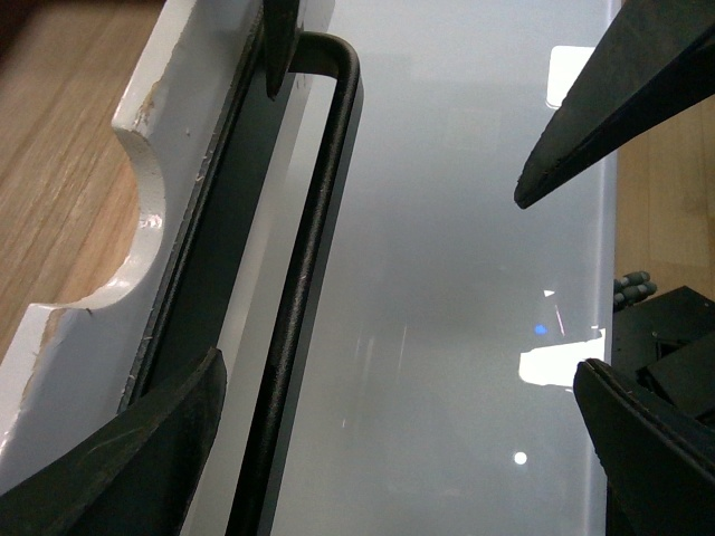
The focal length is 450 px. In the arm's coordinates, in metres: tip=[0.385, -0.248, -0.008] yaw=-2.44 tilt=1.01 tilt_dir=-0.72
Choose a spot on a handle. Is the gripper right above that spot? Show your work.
Handle: pixel (302, 302)
Where the gripper would land: (435, 447)
Offset right in the picture ~ -0.022 m
Offset up in the picture ~ 0.016 m
Picture right, in the arm's axes = (cos(yaw), sin(yaw)) = (cos(-2.44), sin(-2.44)) = (-0.764, -0.645)
Picture up, in the arm's axes = (-sin(yaw), cos(yaw)) = (0.645, -0.764)
Move = offset right * picture right + offset up * picture up = -0.022 * (-0.764, -0.645) + 0.016 * (0.645, -0.764) = (0.027, 0.002) m
New position = tip + move = (0.385, -0.248) + (0.027, 0.002) = (0.412, -0.246) m
Distance to move = sqrt(0.027**2 + 0.002**2) = 0.027 m
Lined up (within 0.02 m)? 0.027 >= 0.02, so no
